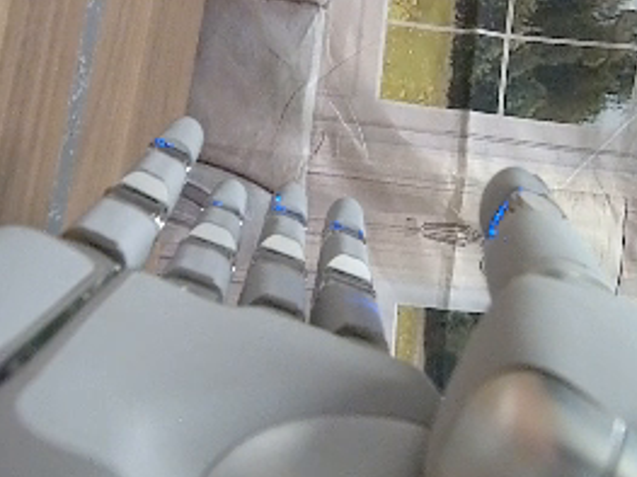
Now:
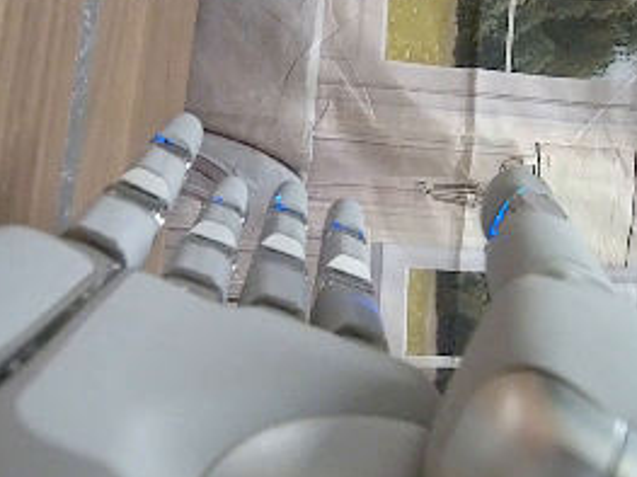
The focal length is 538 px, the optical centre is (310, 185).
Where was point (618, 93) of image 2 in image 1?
[609, 139]
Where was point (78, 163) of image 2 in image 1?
[67, 201]
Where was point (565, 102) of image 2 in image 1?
[556, 147]
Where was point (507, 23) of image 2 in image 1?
[500, 67]
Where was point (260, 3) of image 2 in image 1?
[259, 39]
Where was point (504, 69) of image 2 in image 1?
[497, 112]
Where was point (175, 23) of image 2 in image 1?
[174, 58]
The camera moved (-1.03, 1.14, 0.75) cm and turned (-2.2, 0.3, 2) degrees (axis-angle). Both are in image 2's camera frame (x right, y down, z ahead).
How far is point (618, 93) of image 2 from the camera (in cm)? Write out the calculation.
Match in image 1: (609, 139)
Lens distortion: small, but non-square pixels can throw off triangulation
Depth by eye ≈ 54.0 cm
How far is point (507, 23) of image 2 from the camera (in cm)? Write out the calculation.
Match in image 1: (500, 67)
Lens distortion: small, but non-square pixels can throw off triangulation
Depth by eye ≈ 53.7 cm
